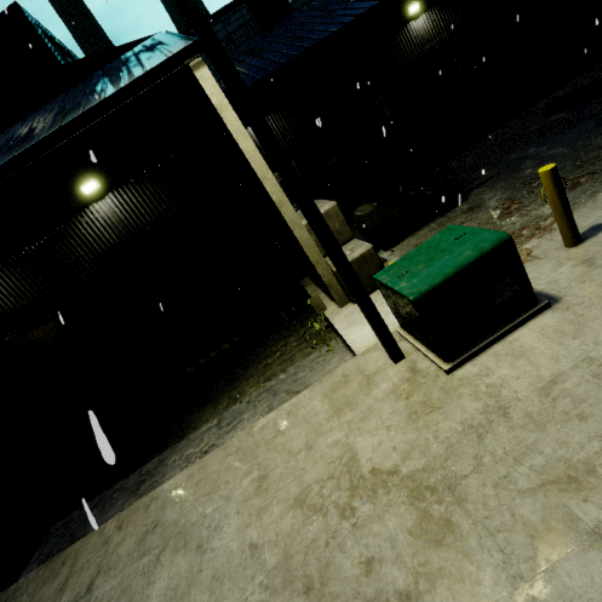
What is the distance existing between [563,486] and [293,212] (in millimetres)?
6288

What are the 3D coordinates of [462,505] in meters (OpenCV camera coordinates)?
(1.35, 1.71, 3.20)

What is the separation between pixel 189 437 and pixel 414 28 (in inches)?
803

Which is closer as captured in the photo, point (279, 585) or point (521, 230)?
point (279, 585)

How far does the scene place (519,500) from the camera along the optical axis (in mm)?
2982

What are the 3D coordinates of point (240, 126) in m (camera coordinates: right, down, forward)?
(-1.12, -3.26, 7.29)

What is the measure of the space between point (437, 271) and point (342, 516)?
2.81 metres

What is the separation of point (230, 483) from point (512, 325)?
411cm

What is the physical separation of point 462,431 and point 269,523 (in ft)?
7.47

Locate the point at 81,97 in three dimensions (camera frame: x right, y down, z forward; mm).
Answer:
(-4773, -4436, 8591)

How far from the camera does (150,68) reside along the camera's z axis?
21.8 ft

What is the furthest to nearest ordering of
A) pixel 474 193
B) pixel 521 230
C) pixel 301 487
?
1. pixel 474 193
2. pixel 521 230
3. pixel 301 487

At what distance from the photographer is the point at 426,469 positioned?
3678mm

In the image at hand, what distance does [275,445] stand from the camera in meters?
5.34

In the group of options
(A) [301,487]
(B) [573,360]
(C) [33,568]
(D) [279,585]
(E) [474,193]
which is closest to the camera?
(D) [279,585]

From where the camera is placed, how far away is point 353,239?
9034 mm

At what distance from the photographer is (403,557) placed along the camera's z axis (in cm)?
312

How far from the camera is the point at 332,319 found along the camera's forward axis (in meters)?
8.38

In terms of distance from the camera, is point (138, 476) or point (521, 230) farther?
point (138, 476)

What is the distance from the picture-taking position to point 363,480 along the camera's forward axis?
399 cm

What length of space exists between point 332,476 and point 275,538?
0.84m

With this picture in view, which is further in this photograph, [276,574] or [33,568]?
[33,568]

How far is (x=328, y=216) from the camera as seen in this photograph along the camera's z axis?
8.73 m
